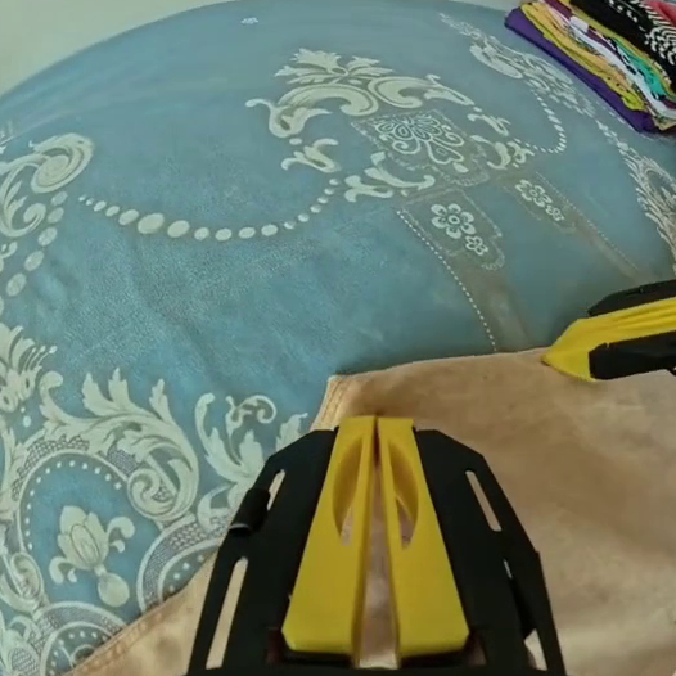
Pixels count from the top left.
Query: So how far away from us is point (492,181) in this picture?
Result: About 386 mm.
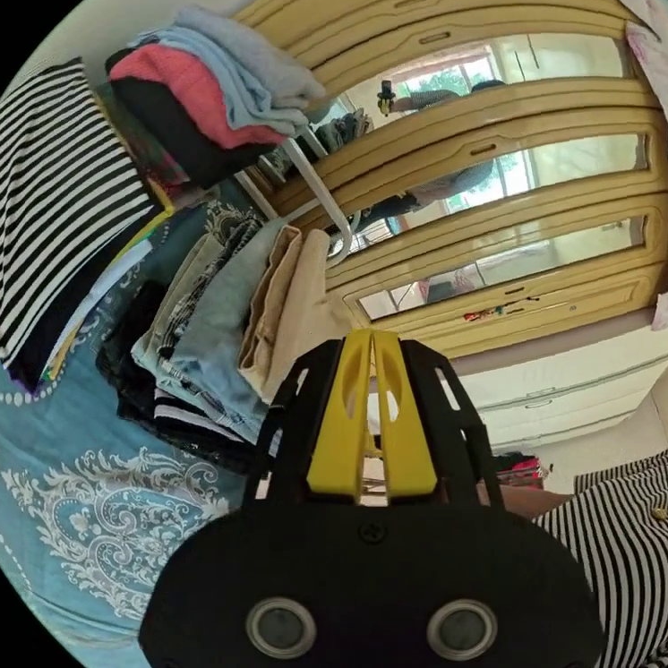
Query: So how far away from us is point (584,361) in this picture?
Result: About 1372 mm.
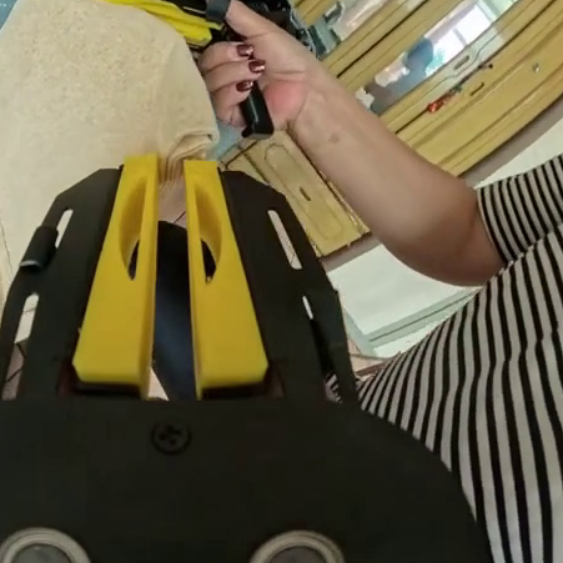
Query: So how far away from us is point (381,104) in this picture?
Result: About 1909 mm.
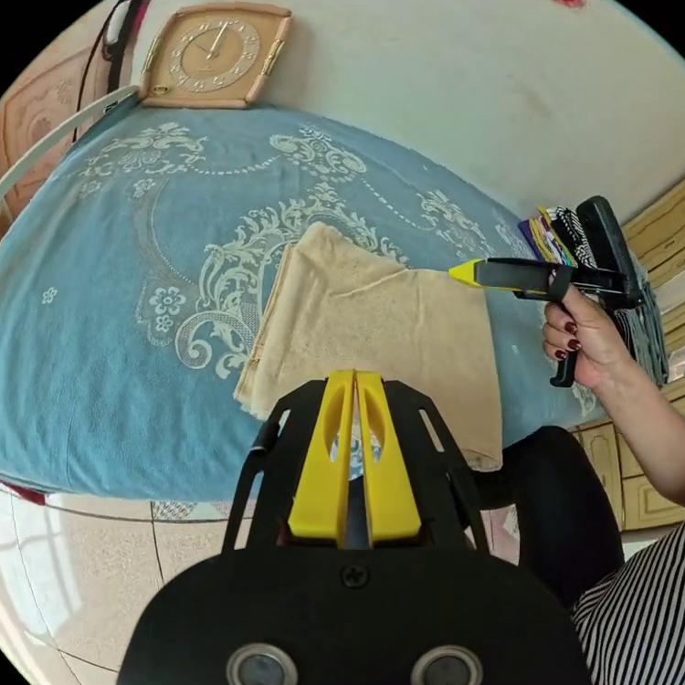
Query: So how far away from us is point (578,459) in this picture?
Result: About 387 mm.
